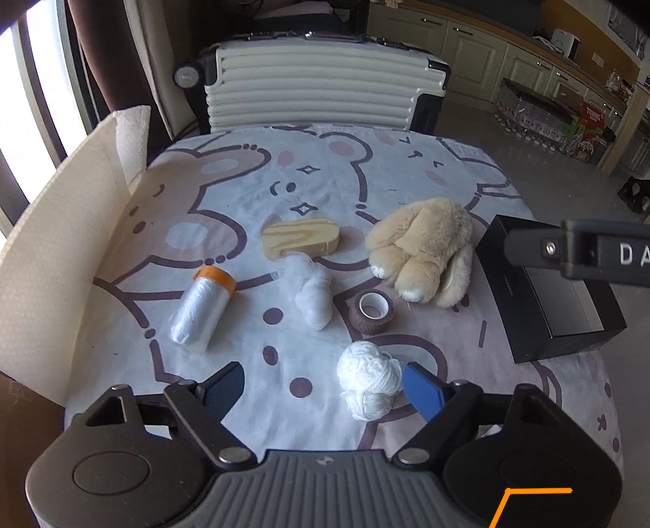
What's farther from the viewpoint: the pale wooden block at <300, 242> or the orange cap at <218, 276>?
pale wooden block

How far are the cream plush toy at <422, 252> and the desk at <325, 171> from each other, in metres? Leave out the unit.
0.248

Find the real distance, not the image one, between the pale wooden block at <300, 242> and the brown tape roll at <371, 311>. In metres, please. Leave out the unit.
0.114

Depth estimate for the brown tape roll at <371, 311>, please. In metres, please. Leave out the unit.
0.323

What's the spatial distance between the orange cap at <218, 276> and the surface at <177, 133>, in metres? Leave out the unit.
0.445

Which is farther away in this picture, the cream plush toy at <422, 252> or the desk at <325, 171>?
desk

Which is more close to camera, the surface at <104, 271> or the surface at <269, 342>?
surface at <269, 342>

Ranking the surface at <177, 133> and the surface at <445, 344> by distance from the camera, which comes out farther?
surface at <177, 133>

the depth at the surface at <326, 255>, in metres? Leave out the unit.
0.368

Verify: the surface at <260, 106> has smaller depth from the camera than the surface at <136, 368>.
Nope

